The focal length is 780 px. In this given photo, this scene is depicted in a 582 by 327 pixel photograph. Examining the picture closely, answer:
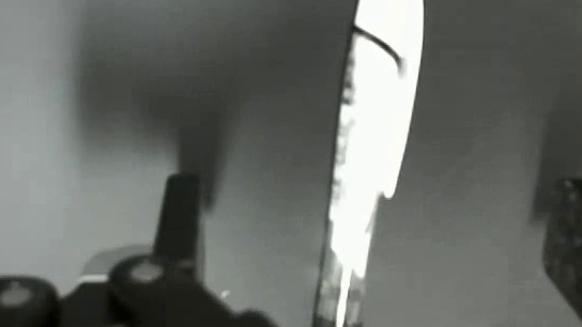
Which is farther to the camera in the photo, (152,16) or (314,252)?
(314,252)

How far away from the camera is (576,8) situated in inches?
6.50

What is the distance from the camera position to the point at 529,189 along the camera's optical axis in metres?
0.179

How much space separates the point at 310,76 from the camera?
0.547 ft

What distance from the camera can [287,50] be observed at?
0.164m

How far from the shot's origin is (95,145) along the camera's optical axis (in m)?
0.169

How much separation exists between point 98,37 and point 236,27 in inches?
1.14

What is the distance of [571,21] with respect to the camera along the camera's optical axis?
16.6 cm

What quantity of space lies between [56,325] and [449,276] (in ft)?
0.337

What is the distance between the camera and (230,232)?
178 mm

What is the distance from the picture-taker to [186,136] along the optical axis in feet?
0.556

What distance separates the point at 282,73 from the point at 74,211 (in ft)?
0.185

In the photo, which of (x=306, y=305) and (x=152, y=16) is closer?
(x=152, y=16)

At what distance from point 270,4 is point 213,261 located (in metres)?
0.060

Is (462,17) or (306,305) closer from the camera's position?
(462,17)

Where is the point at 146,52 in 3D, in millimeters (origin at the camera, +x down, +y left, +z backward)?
(-23, 31, -163)

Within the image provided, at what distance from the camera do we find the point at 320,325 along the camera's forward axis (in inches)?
7.29

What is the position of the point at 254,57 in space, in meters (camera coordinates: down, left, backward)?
(-0.023, 0.008, -0.164)

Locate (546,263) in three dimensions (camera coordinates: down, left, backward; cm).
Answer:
(2.0, -5.2, -16.7)
